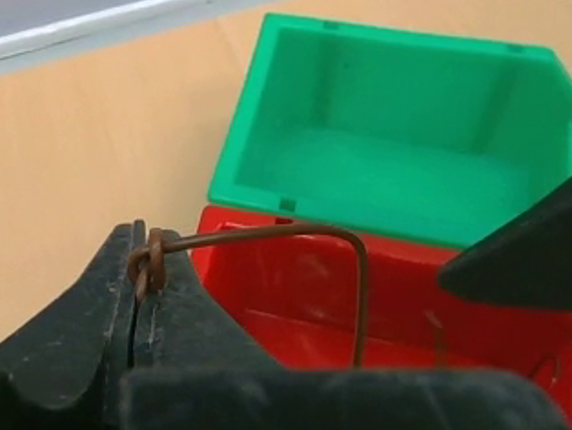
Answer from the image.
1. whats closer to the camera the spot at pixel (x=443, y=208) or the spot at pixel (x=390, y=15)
The spot at pixel (x=443, y=208).
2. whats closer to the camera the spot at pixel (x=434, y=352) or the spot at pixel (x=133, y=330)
The spot at pixel (x=133, y=330).
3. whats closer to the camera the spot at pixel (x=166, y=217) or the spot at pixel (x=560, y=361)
The spot at pixel (x=560, y=361).
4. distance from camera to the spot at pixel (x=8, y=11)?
45.1 centimetres.
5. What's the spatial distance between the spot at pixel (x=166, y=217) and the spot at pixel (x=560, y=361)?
20.1 centimetres.
